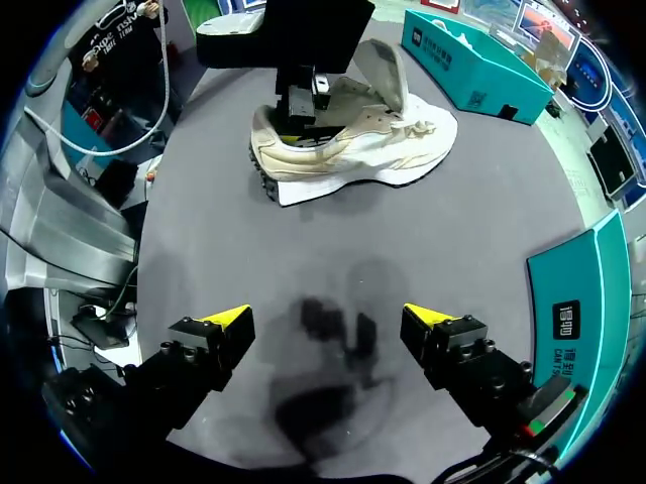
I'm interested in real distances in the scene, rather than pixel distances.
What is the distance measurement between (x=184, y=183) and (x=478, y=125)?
571 mm

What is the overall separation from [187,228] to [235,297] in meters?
0.135

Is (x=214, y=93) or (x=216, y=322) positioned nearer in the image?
(x=216, y=322)

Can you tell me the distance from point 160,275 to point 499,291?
19.33 inches

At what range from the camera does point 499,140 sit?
11.93 inches

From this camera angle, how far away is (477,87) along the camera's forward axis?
0.859 feet

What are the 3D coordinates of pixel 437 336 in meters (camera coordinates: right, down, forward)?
(0.044, 0.042, 0.070)

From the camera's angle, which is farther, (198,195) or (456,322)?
(198,195)

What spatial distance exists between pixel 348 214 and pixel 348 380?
0.661ft

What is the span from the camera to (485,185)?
27.1cm

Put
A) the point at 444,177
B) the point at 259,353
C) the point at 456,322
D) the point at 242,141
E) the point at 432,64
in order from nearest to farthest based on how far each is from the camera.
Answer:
the point at 456,322, the point at 259,353, the point at 444,177, the point at 242,141, the point at 432,64

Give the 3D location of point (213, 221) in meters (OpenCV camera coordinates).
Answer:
(-0.161, -0.015, 0.272)

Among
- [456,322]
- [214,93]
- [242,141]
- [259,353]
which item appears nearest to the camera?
[456,322]

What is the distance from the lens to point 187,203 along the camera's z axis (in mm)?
286

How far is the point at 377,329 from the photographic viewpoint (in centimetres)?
21.7

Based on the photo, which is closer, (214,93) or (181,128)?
(181,128)

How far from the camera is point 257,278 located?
243 millimetres

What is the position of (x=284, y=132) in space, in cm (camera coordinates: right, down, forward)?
(-4.4, -10.0, 19.8)

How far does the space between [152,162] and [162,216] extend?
57.3cm

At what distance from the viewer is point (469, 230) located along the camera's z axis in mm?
248

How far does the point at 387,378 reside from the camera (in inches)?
7.69

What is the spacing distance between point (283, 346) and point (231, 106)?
0.446 metres

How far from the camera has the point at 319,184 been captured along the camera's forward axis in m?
0.259
